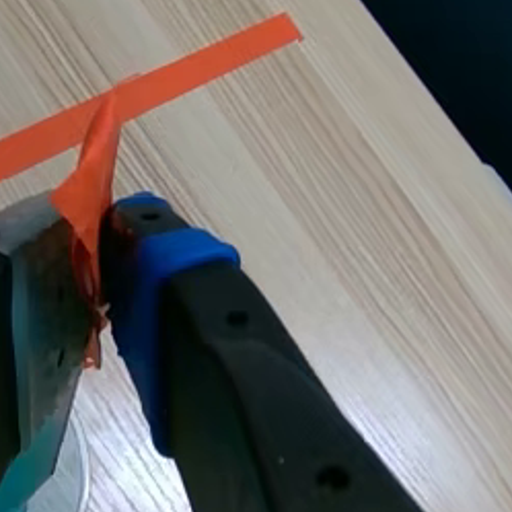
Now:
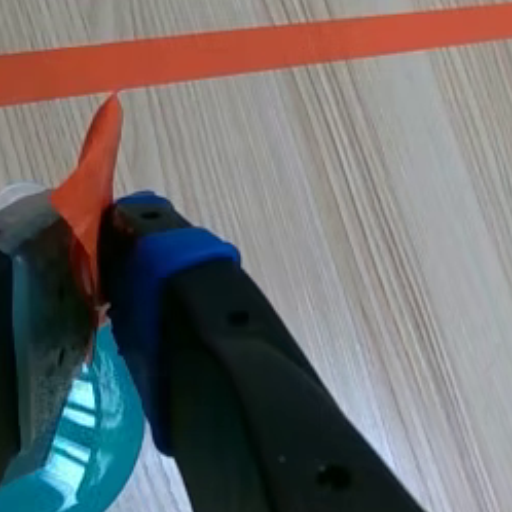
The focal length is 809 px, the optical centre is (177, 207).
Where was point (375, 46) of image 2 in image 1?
[158, 97]
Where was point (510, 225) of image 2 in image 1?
[315, 206]
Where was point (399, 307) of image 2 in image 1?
hidden
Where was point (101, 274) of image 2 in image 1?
on the gripper
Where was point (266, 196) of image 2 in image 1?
hidden
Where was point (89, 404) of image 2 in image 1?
out of view
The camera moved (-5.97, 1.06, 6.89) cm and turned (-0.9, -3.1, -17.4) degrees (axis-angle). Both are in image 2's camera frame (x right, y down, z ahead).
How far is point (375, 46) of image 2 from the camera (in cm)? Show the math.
In image 1: (158, 97)
Lens distortion: small
Corrected for the turn = (158, 97) rotated by (0.9, 3.1, 17.4) degrees = (237, 90)
Parallax in x = 237 - 375 = -138 px
Pixels from centre = 237 - 177 = 60 px
Depth = (focal length × move right - pixels from centre × move ahead) / parallax = (809 × (-5.97) - 60 × 6.89) / (-138) = (-4829.73 - 413.4) / (-138) = -5243.13 / (-138) = 38.0 cm
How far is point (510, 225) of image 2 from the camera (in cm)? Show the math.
In image 1: (315, 206)
Lens distortion: small
Corrected for the turn = (315, 206) rotated by (0.9, 3.1, 17.4) degrees = (356, 242)
Parallax in x = 356 - 510 = -154 px
Pixels from centre = 356 - 177 = 179 px
Depth = (focal length × move right - pixels from centre × move ahead) / parallax = (809 × (-5.97) - 179 × 6.89) / (-154) = (-4829.73 - 1233.31) / (-154) = -6063.04 / (-154) = 39.4 cm
